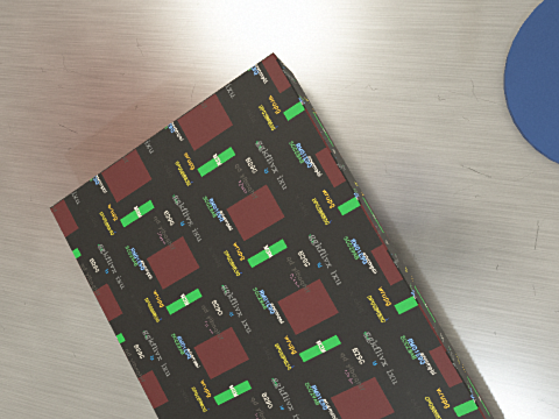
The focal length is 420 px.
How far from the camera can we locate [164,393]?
23.4 centimetres

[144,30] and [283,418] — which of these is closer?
[283,418]

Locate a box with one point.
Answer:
[259, 271]

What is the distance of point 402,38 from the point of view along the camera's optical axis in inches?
8.96

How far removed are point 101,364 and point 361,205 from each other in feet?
0.701

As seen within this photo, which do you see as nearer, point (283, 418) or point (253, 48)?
point (283, 418)

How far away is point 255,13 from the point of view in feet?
0.825

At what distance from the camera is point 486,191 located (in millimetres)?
218

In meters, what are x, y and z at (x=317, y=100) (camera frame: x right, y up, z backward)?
(0.022, 0.063, -0.243)

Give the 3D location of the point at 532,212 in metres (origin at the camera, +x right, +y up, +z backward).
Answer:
(0.134, -0.002, -0.212)

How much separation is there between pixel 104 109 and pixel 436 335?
0.800ft

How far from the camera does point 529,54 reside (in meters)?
0.206

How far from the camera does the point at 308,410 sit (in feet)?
0.691

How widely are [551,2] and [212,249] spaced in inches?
8.43

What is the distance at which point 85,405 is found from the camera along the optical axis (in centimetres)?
29.8

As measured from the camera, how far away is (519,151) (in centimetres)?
21.2

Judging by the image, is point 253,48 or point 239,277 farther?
point 253,48

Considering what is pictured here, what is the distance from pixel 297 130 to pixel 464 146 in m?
0.092
